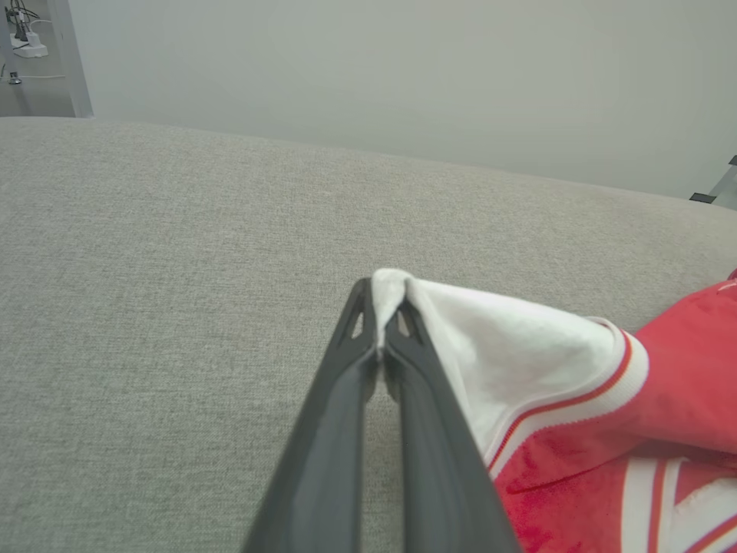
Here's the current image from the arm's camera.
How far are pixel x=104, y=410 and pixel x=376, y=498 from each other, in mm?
117

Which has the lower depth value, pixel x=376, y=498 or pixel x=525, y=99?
pixel x=376, y=498

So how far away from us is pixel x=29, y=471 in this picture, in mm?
133

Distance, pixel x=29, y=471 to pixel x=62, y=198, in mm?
180

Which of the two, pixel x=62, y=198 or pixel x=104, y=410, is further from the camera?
pixel x=62, y=198

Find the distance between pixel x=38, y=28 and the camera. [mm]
1411

